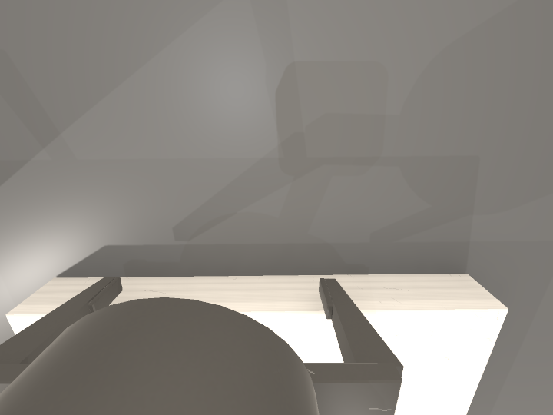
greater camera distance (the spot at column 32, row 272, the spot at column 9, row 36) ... The spot at column 32, row 272
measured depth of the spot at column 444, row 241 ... 13.5 centimeters
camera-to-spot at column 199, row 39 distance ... 10.2 centimeters
